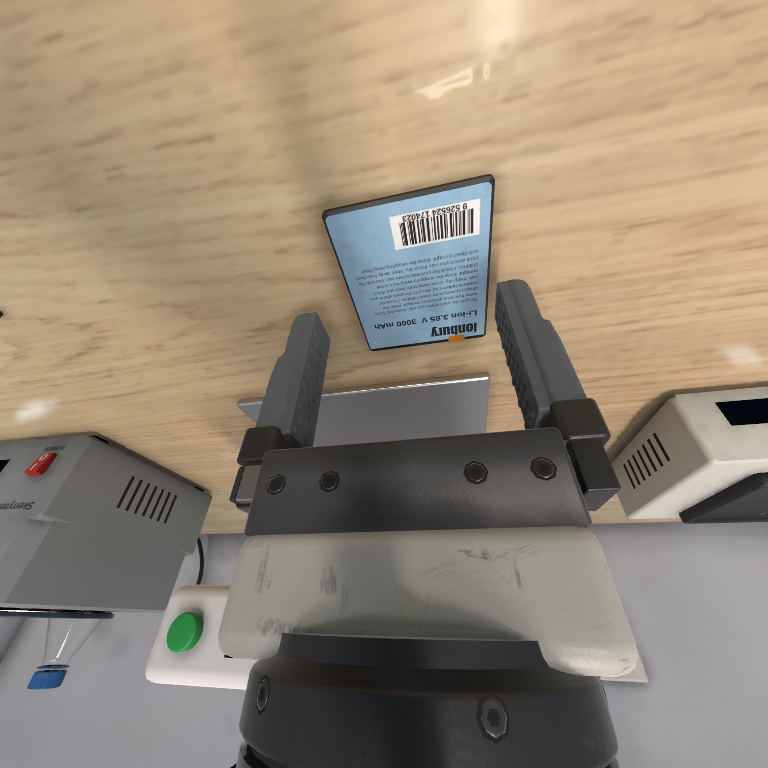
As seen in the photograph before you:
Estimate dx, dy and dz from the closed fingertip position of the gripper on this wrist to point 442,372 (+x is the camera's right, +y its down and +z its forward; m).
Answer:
(0.027, 0.021, 0.066)

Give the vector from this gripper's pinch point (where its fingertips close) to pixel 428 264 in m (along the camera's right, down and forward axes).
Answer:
(0.010, -0.021, 0.004)

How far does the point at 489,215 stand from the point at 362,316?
0.069 meters

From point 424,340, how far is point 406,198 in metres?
0.071

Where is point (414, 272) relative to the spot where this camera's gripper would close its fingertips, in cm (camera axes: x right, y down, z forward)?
(0.4, -1.9, 0.7)

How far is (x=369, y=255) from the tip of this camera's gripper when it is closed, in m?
0.028

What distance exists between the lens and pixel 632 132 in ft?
0.320

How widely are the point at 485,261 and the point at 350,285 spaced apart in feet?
0.189

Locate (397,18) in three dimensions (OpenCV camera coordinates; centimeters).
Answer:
(0.3, -9.3, 8.0)

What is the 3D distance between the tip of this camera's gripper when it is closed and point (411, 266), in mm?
21

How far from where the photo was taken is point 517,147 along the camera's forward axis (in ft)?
0.333

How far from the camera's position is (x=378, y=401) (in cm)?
20.9

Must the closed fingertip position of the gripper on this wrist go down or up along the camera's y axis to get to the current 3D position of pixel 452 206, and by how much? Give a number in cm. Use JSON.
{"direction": "up", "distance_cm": 3.5}

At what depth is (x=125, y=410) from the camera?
237 mm

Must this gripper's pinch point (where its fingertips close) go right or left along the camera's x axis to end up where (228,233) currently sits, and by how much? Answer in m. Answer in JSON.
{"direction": "left", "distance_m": 0.071}

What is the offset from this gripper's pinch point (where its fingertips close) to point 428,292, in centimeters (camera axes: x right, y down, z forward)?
(1.1, -1.3, 1.5)

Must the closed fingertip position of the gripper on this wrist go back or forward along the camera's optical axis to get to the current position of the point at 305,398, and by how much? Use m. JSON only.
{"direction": "back", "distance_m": 0.022}

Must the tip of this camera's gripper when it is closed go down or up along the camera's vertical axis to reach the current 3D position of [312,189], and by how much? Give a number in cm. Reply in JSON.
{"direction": "up", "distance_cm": 4.1}

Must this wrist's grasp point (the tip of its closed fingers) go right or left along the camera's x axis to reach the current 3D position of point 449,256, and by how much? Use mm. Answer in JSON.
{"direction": "right", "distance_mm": 18}

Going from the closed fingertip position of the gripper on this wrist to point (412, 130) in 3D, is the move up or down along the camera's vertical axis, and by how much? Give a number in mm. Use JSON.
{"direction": "up", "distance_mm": 51}
